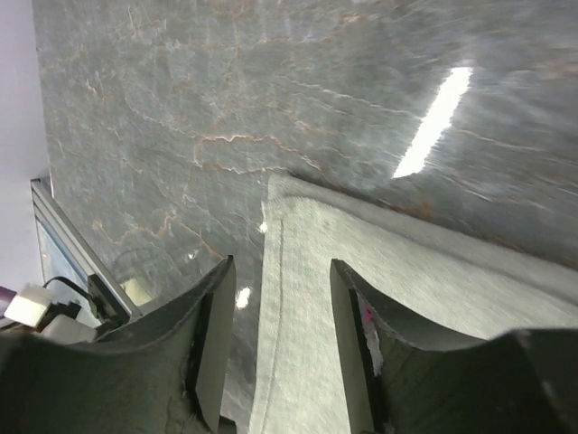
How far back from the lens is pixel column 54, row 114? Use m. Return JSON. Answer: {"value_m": 0.426}
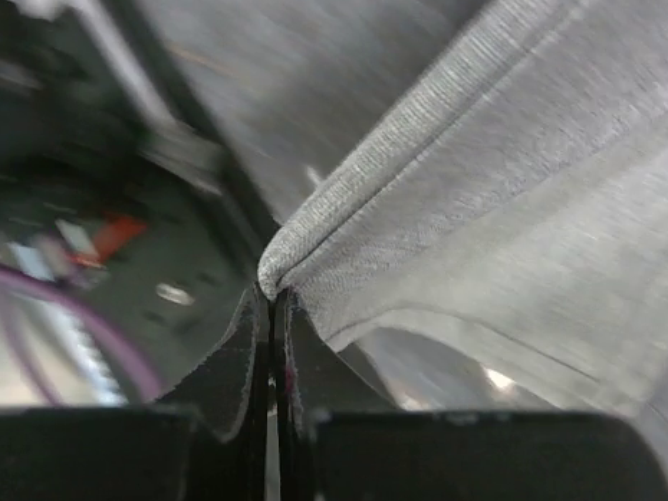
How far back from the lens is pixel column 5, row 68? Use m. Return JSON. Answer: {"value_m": 0.192}
